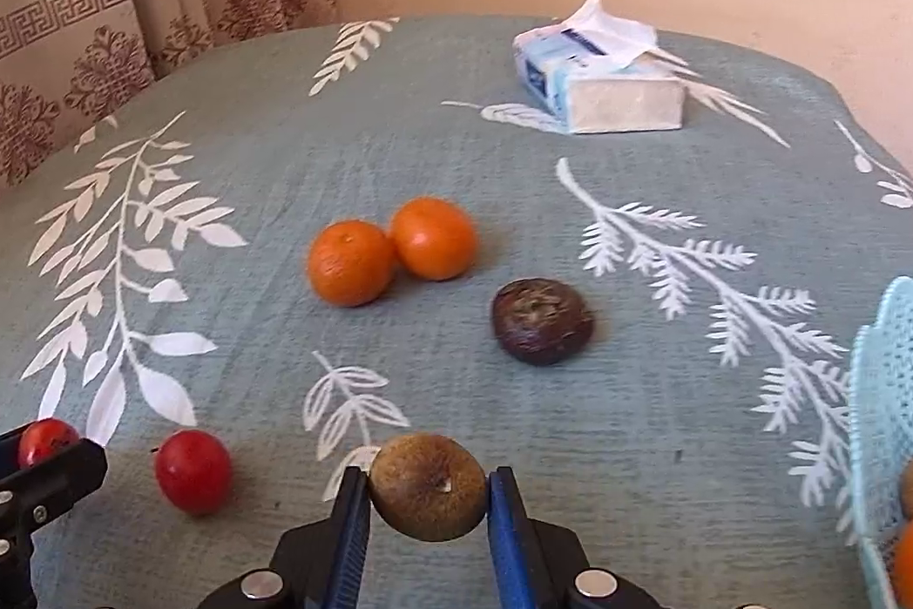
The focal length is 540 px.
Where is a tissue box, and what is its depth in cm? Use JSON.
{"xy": [594, 80], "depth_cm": 30.8}
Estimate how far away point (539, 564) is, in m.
0.084
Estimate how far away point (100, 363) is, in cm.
23.0
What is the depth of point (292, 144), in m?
0.359
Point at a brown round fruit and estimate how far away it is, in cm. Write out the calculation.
Pixel: (427, 486)
Endpoints: (369, 487), (485, 487)
Apparent size = 485 − 369 = 116 px
Physical size ≈ 2.6 cm
Distance from the camera = focal length × physical size / apparent size = 540 × 2.6 / 116 = 12.1 cm
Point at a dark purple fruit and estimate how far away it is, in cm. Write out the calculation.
Pixel: (542, 321)
Endpoints: (490, 322), (595, 322)
Apparent size = 595 − 490 = 105 px
Physical size ≈ 4.1 cm
Distance from the camera = focal length × physical size / apparent size = 540 × 4.1 / 105 = 21.1 cm
